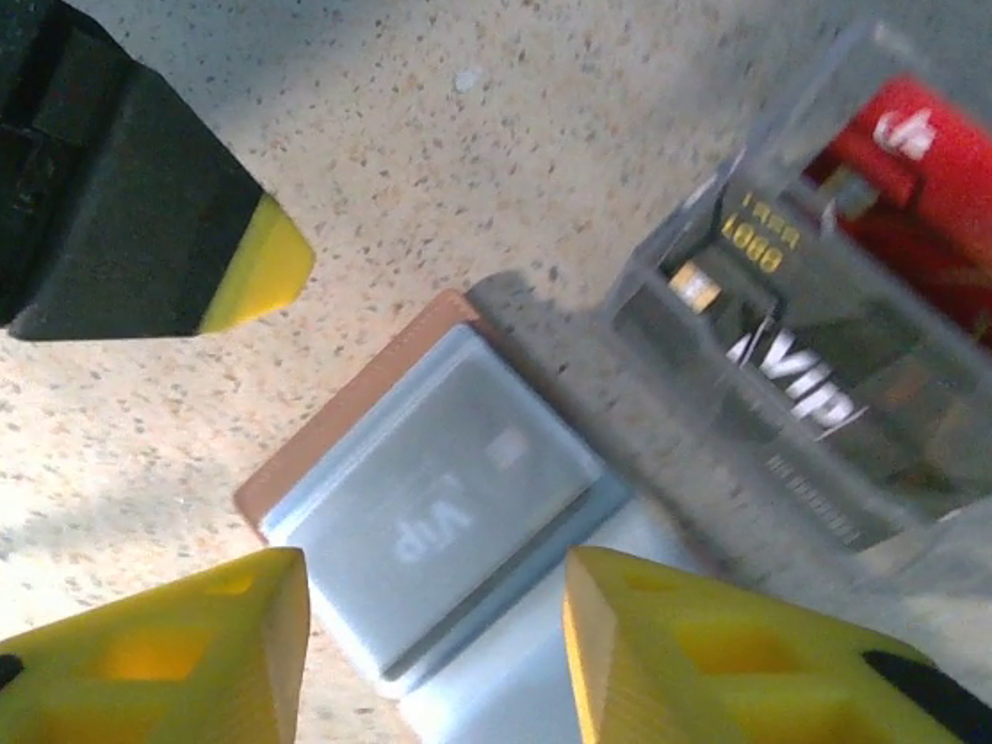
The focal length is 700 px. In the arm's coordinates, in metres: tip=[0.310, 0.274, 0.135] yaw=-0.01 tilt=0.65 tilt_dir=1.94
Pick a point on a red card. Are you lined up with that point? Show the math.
Red card: at (930, 157)
Spot straight below the gripper: (540, 497)
Error right in the image ≈ 0.089 m
Error up in the image ≈ 0.074 m
Image right, in the arm's axes = (cos(yaw), sin(yaw)) = (cos(-0.01), sin(-0.01)) = (1.000, -0.010)
Image up, in the arm's axes = (-sin(yaw), cos(yaw)) = (0.010, 1.000)
Move = error right × image right + error up × image up = 0.089 × (1.000, -0.010) + 0.074 × (0.010, 1.000) = (0.090, 0.073) m
New position = tip + move = (0.310, 0.274) + (0.090, 0.073) = (0.400, 0.347) m
Distance to move = √(0.090² + 0.073²) = 0.116 m
Lined up (within 0.02 m)? 0.116 ≥ 0.02, so no
